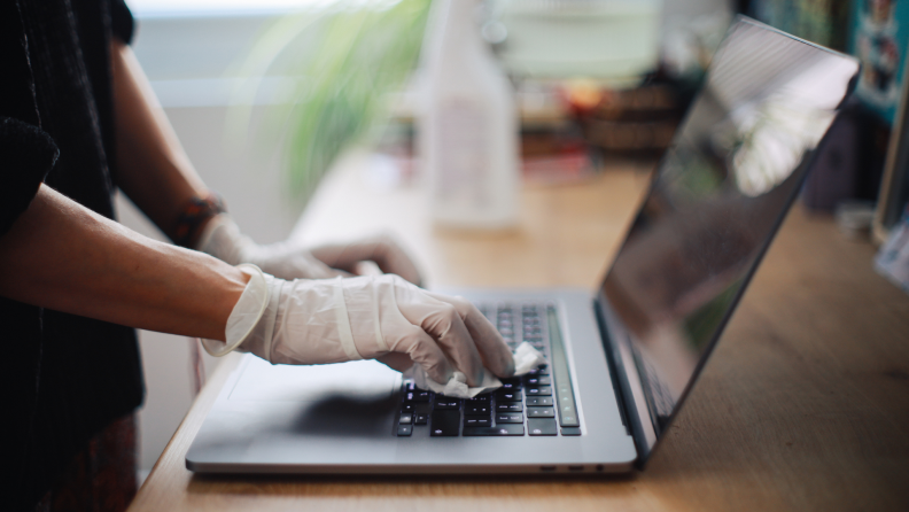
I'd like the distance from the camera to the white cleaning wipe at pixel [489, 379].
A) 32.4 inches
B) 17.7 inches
B) 17.7 inches
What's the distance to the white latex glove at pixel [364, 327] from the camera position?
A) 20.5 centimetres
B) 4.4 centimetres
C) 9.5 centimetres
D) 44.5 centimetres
D) 44.5 centimetres
